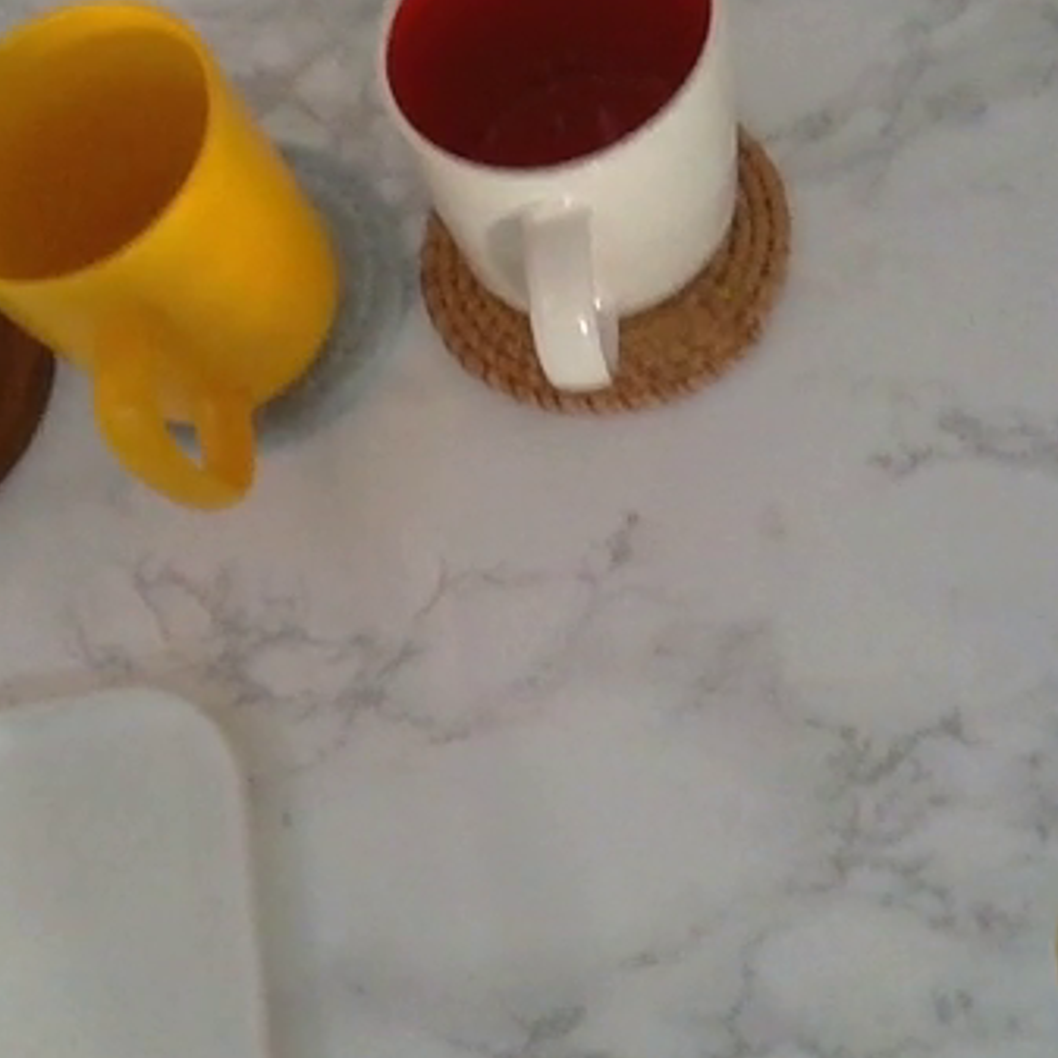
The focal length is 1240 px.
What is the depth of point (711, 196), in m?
0.314
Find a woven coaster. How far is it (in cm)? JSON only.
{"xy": [679, 343], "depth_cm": 34.3}
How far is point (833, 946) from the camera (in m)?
0.284
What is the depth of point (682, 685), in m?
0.314
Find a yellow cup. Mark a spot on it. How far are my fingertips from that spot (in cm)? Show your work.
Where the fingertips would meet: pixel (453, 895), depth: about 9.3 cm
Yellow cup: pixel (102, 186), depth: about 34.0 cm
Forward = object depth - fingertip depth = 34.0 - 9.3 = 24.7 cm
Right of the fingertips: about -9.5 cm
Down from the fingertips: about -10.0 cm
Straight-line distance = sqrt(forward^2 + right^2 + down^2) = sqrt(24.7^2 + (-9.5)^2 + (-10.0)^2) = 28.3 cm
